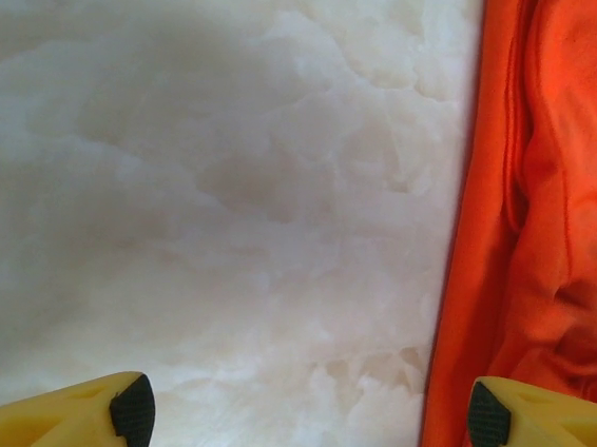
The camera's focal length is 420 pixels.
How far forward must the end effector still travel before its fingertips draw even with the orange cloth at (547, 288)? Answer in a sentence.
Ignoring sideways offset, the orange cloth is ahead of the fingertips along the gripper's pointing direction by 8.4 cm.

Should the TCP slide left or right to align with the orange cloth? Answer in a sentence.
Horizontally, the orange cloth is offset from the gripper to the right.

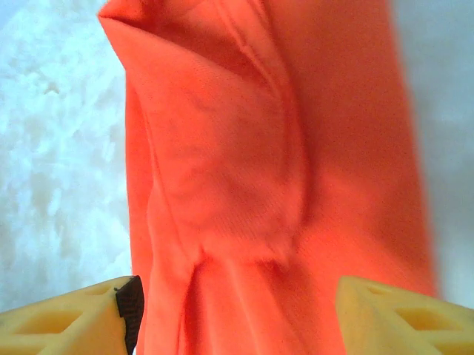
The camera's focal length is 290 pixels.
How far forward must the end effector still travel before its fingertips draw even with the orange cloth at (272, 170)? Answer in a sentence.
Ignoring sideways offset, the orange cloth is ahead of the fingertips along the gripper's pointing direction by 5.9 cm.

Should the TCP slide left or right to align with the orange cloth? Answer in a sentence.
Horizontally, the orange cloth is offset from the gripper to the right.

